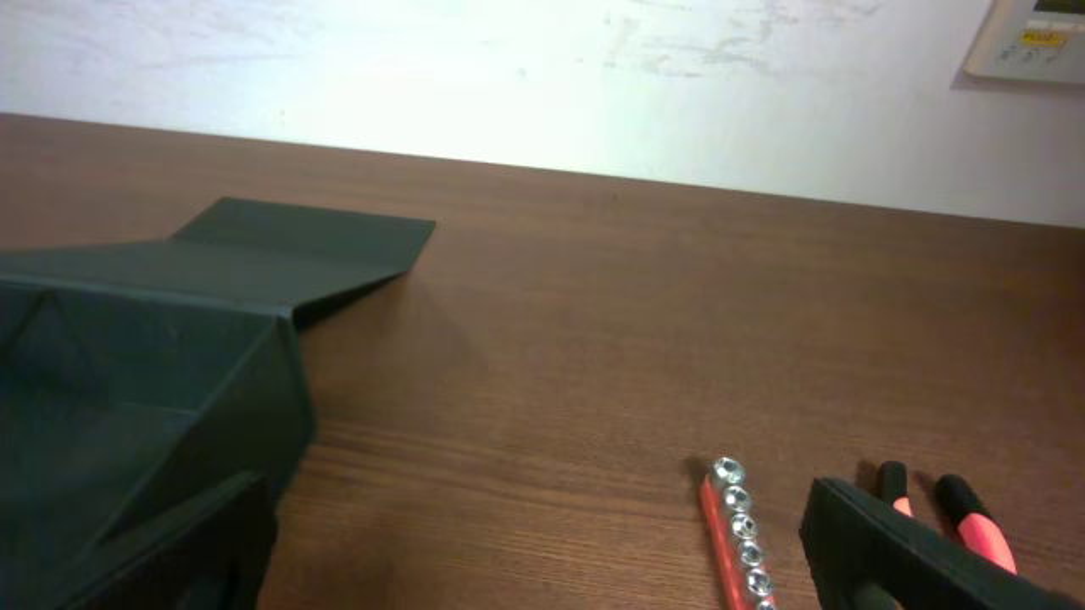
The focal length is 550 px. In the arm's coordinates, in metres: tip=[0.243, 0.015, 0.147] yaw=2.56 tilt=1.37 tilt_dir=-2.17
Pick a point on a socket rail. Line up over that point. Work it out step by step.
Socket rail: at (740, 541)
Spot straight below the gripper: below the picture
Gap right in the picture ~ 0.101 m
Gap up in the picture ~ 0.082 m
Picture right, in the arm's axes = (cos(yaw), sin(yaw)) = (cos(2.56), sin(2.56)) = (-0.836, 0.549)
Picture up, in the arm's axes = (-sin(yaw), cos(yaw)) = (-0.549, -0.836)
Move = gap right * picture right + gap up * picture up = 0.101 * (-0.836, 0.549) + 0.082 * (-0.549, -0.836) = (-0.129, -0.013) m
Goal = tip + move = (0.243, 0.015) + (-0.129, -0.013) = (0.114, 0.002) m
Distance to move = sqrt((-0.129)**2 + (-0.013)**2) = 0.130 m
Lined up already (within 0.02 m)? 0.130 >= 0.02, so no
